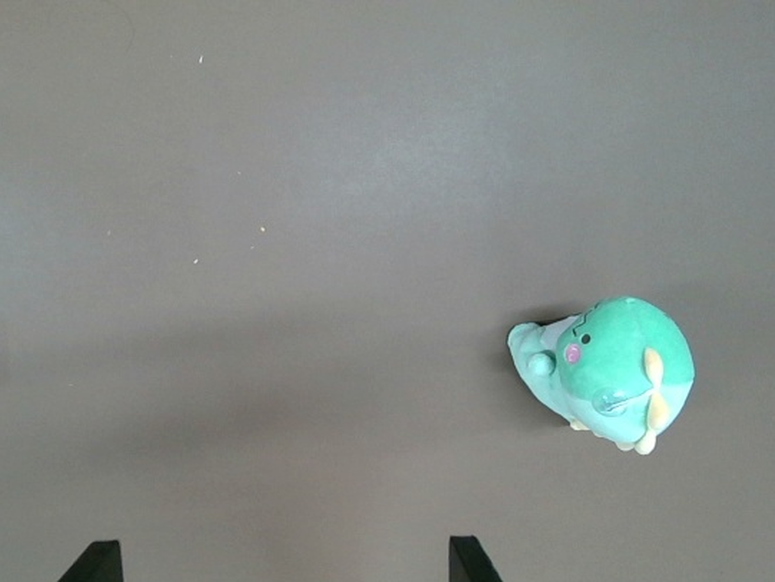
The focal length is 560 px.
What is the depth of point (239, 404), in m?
0.63
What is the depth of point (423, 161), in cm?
57.2
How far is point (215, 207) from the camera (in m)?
0.59
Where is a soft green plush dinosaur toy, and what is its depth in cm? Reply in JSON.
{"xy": [610, 366], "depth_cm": 44.1}
